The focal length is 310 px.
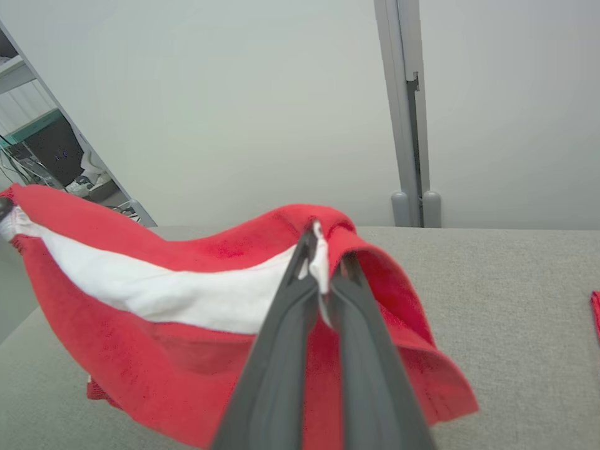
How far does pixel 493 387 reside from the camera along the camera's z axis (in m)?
0.24

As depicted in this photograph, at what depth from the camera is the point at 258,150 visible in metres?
0.79

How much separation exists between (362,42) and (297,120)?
21.4 cm

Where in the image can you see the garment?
[177, 331]

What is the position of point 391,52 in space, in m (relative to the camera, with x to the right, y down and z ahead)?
(0.161, -0.306, 0.522)

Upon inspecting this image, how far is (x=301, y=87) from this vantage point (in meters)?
0.63

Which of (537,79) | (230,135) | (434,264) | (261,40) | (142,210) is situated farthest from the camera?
(142,210)

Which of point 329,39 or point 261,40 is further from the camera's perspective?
point 261,40

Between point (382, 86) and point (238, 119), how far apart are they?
14.06 inches

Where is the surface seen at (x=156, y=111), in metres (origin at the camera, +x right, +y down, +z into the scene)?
(-0.384, -0.305, 0.843)

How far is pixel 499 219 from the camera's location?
641mm

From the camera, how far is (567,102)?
1.495ft

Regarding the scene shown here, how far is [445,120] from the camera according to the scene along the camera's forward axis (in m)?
0.56

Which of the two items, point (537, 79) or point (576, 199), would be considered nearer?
point (537, 79)

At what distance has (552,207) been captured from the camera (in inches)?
22.53

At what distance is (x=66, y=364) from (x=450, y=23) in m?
0.75

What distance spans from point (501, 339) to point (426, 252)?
5.48 inches

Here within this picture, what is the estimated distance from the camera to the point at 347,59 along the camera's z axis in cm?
56.1
